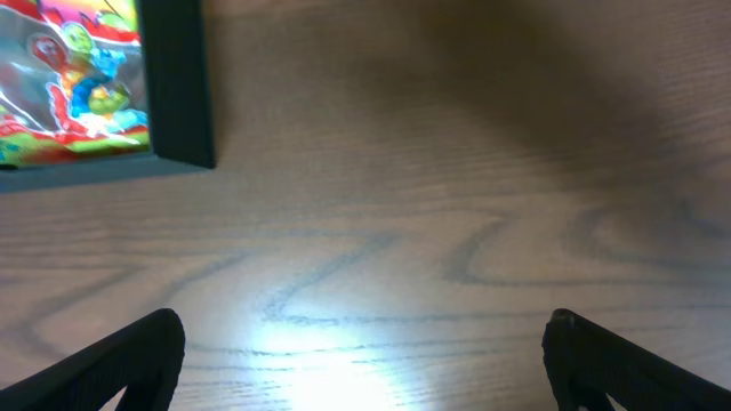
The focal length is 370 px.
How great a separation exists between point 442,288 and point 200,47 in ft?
0.83

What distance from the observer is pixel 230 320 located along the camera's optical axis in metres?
0.28

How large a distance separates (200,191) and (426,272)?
0.593 feet

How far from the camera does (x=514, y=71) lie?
0.914 ft

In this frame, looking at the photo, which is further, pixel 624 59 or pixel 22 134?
pixel 624 59

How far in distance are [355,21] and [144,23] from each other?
14.4 centimetres

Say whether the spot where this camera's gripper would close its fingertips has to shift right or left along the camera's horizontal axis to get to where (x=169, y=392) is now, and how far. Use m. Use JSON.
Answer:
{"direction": "left", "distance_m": 0.046}

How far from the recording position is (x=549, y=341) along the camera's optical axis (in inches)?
3.71

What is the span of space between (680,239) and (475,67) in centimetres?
20.0

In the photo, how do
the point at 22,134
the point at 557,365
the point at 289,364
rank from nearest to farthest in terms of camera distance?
the point at 557,365
the point at 22,134
the point at 289,364

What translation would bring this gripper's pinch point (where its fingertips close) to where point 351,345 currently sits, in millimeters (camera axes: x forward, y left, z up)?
(182, 8, -71)

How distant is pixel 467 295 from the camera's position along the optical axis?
0.28 meters

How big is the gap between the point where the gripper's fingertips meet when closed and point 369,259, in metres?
0.18

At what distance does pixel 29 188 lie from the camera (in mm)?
276

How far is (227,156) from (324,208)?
8.3cm

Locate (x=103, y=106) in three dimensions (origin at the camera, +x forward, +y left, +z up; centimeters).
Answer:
(21.0, 14.8, 5.6)

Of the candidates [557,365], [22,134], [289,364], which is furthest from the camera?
[289,364]

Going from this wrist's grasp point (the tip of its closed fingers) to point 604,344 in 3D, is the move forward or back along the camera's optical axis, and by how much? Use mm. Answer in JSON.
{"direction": "back", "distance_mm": 21}

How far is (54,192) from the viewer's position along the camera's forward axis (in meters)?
0.28

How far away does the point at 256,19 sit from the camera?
0.28 meters

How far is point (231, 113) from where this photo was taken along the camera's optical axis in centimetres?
28.0

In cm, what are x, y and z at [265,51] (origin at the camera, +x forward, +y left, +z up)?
(28.0, 7.3, 11.5)

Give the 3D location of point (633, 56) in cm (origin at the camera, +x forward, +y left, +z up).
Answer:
(27.8, -20.5, 11.2)

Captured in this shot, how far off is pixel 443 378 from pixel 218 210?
211mm

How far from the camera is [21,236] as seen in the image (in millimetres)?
280

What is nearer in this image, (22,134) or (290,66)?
(22,134)
